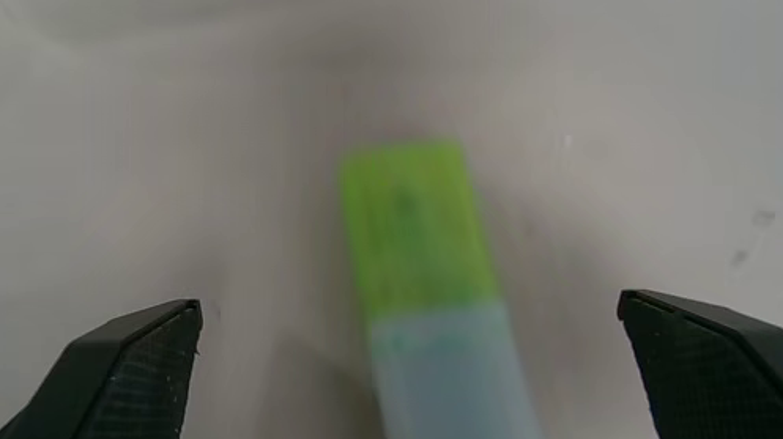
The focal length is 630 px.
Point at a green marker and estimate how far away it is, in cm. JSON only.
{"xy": [438, 356], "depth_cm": 11.2}
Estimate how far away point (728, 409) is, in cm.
7.3
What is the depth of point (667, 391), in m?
0.088
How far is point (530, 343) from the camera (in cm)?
12.5
